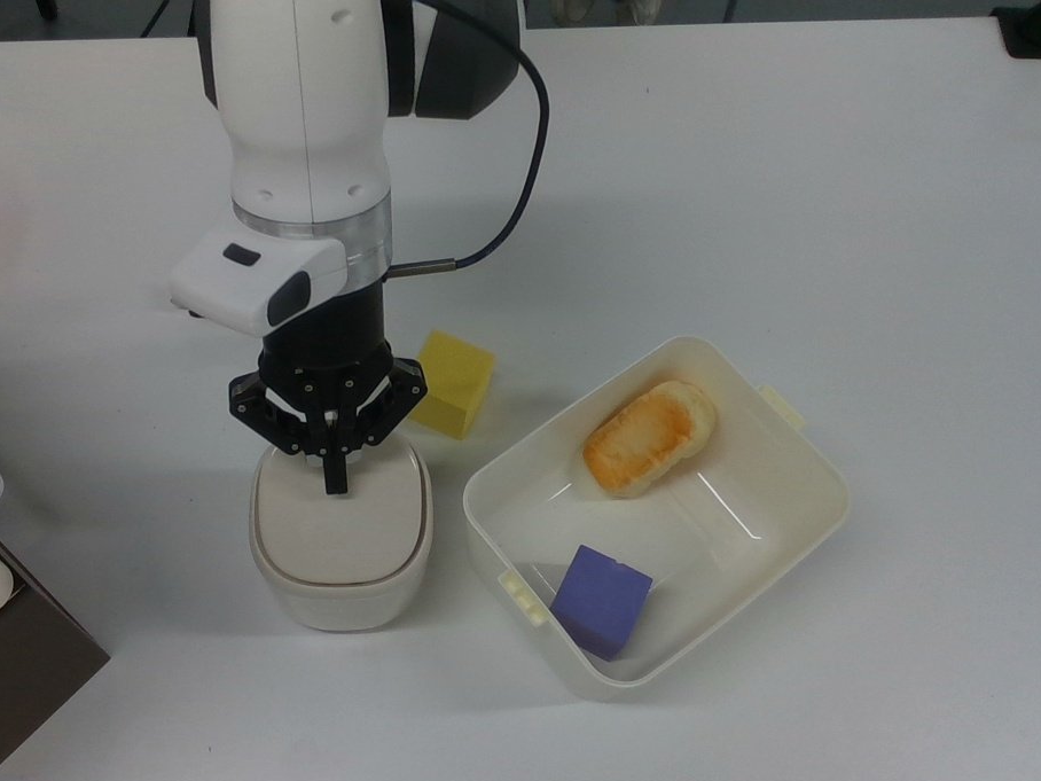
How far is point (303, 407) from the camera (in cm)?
64.4
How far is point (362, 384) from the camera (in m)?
0.65
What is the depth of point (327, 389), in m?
0.64
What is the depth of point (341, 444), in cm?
67.5
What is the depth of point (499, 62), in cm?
57.6
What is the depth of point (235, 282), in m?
0.53
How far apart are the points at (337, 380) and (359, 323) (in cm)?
6.1
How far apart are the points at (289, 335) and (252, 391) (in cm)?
7.1
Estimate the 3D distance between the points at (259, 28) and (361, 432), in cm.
28.4
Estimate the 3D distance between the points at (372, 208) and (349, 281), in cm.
4.3
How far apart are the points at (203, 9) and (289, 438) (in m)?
0.26
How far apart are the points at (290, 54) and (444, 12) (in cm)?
12.1
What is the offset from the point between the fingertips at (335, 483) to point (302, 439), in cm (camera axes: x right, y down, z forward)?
-1.9, -3.2, -4.0
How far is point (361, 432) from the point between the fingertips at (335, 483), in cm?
5.5
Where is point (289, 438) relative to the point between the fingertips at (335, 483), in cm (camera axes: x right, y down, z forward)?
-2.6, -3.2, -4.9
